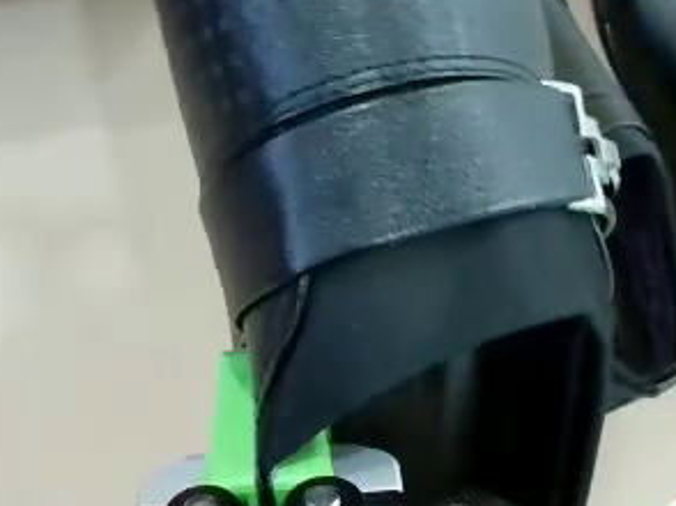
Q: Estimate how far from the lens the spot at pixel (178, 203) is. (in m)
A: 0.378
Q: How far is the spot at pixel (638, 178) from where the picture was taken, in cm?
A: 35.6
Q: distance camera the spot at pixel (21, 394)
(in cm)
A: 34.9
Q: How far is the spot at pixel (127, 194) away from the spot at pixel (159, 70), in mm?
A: 61
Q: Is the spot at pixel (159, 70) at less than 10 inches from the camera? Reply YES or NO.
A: NO
